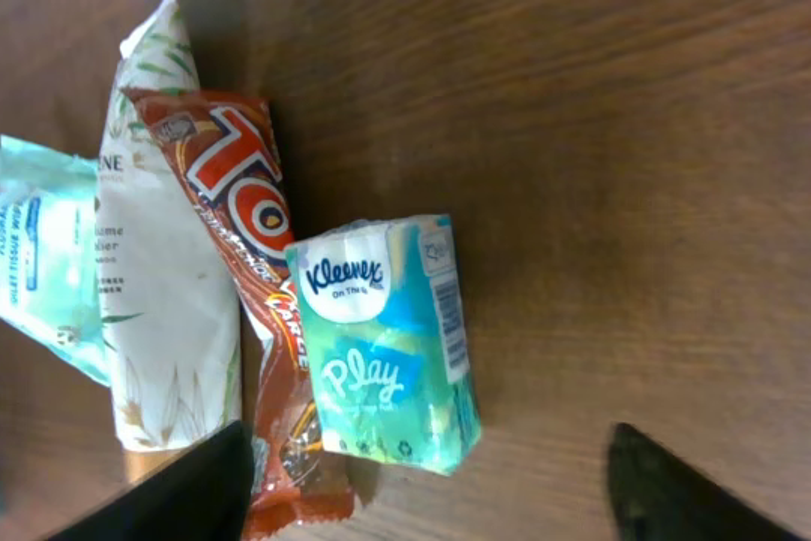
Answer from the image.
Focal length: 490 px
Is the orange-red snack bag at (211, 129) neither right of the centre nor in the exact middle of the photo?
yes
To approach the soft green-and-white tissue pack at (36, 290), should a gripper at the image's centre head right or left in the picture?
left
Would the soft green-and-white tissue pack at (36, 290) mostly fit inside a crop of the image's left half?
yes
